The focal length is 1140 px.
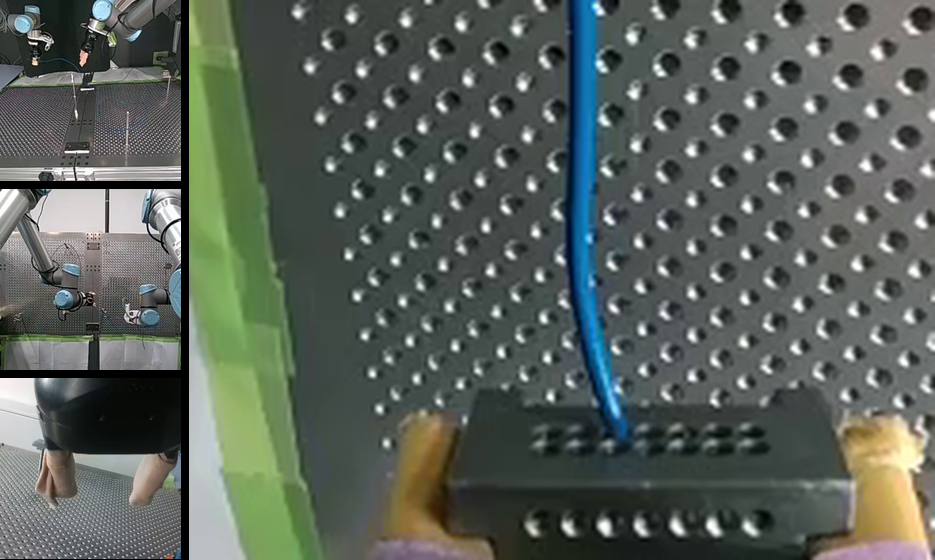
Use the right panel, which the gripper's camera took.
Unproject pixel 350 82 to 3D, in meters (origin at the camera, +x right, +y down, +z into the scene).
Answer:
(-0.074, -0.070, 0.410)

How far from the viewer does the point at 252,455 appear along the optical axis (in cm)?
52.8

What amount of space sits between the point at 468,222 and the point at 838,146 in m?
0.142

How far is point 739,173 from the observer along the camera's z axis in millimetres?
394

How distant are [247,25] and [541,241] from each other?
12.7 centimetres

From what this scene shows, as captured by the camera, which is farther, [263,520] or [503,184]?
[263,520]

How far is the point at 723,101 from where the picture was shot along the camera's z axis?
380 mm

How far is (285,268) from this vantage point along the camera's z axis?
46.9 centimetres

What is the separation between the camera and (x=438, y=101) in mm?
408

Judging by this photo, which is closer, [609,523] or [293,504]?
[609,523]

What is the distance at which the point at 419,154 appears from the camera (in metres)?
0.422

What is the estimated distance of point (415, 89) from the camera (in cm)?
40.7

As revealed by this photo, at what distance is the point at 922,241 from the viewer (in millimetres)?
389

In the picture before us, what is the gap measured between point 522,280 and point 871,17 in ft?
0.552

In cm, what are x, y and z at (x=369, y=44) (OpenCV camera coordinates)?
(-6.6, -8.1, 40.0)

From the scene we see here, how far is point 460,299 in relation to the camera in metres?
0.457

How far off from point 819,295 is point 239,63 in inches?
8.77

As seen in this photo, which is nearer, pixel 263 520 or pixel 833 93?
pixel 833 93

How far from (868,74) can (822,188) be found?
46mm

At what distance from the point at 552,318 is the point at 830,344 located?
0.360ft

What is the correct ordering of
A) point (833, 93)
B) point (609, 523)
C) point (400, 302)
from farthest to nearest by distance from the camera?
point (400, 302) > point (833, 93) > point (609, 523)

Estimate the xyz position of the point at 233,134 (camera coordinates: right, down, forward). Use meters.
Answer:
(-0.121, -0.053, 0.434)

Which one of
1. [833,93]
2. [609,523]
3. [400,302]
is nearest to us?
[609,523]
